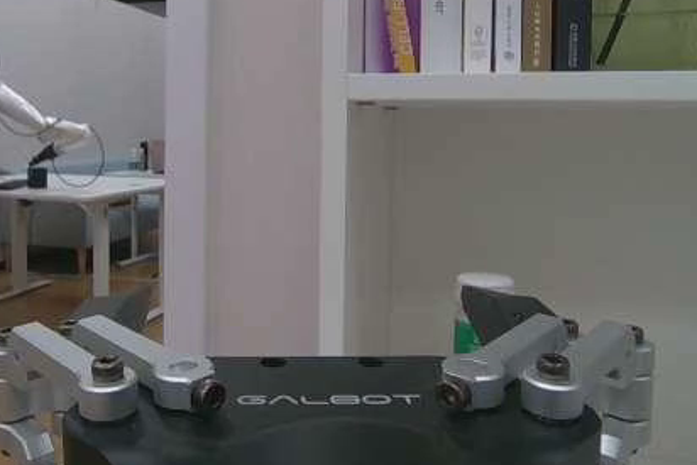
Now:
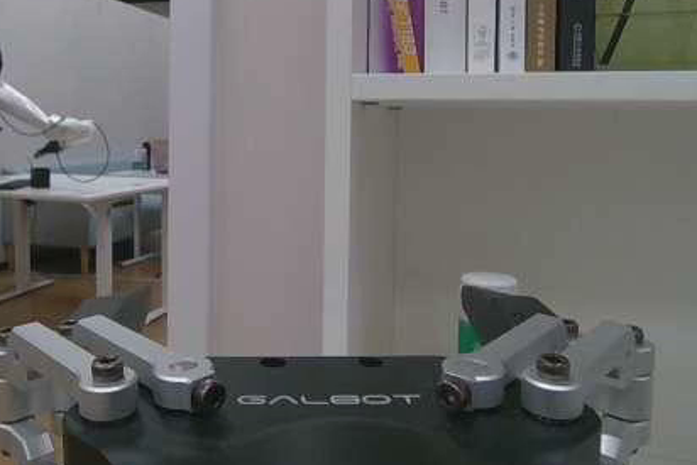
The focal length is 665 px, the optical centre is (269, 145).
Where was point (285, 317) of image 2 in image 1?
[281, 317]
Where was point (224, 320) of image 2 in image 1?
[220, 320]
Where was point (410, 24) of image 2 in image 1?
[406, 24]
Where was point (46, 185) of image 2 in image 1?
[43, 185]
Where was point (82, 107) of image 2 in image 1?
[78, 108]
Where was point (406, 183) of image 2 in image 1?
[403, 183]
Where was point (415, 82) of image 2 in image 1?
[412, 81]
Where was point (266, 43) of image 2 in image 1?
[263, 42]
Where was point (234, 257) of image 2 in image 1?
[230, 257]
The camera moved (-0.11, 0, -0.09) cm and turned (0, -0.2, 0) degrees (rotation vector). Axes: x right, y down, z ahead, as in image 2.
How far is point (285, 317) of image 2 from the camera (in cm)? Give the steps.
Match in image 1: (281, 317)
Lens distortion: small
Without the rotation = (281, 317) rotated by (0, 0.2, 0) degrees = (283, 317)
Shift in x = 283 - 285 = -2 px, too small to triangulate
Estimated depth: about 73.2 cm
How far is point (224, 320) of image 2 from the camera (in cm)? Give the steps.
Match in image 1: (220, 320)
Lens distortion: small
Without the rotation = (220, 320) rotated by (0, 0.2, 0) degrees = (222, 320)
Shift in x = 222 - 224 = -2 px, too small to triangulate
Estimated depth: about 75.6 cm
